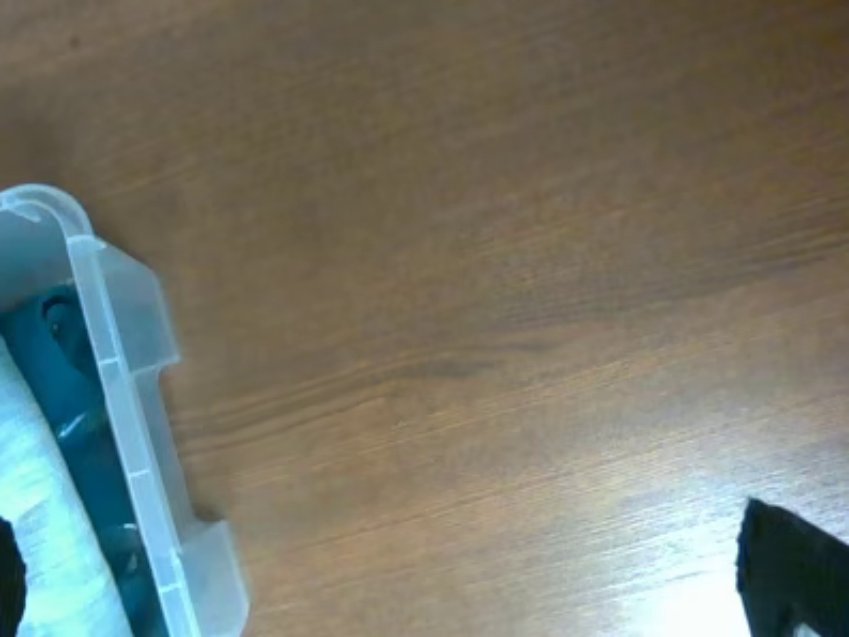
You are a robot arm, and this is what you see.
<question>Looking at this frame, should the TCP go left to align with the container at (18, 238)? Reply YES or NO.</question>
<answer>YES.</answer>
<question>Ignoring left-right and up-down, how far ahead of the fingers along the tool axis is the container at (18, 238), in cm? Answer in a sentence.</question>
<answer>The approach depth from the fingertips to the container at (18, 238) is about 26.1 centimetres.</answer>
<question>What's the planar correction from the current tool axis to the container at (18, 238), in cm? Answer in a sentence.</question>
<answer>In the gripper frame, pointing the fingers straight at the container at (18, 238) calls for a shift of 17.2 centimetres left and 4.6 centimetres down.</answer>
